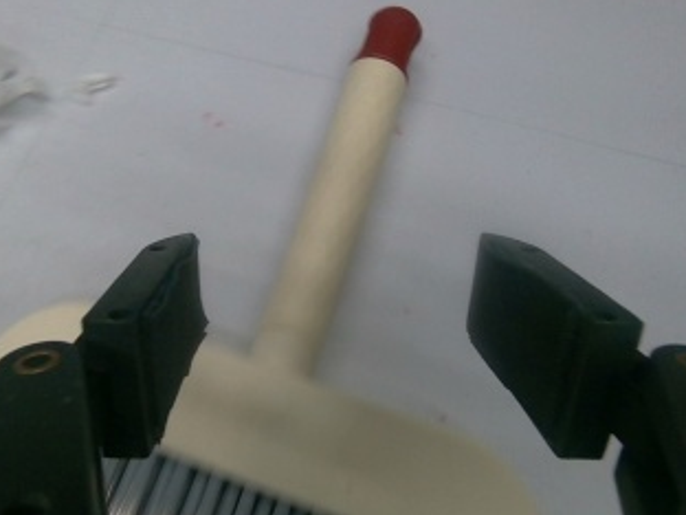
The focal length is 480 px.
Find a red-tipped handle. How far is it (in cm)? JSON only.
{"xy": [394, 34], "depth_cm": 18.5}
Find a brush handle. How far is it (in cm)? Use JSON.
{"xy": [297, 318], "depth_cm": 15.5}
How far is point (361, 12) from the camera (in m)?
0.21
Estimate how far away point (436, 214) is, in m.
0.18
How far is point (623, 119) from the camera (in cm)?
19.2
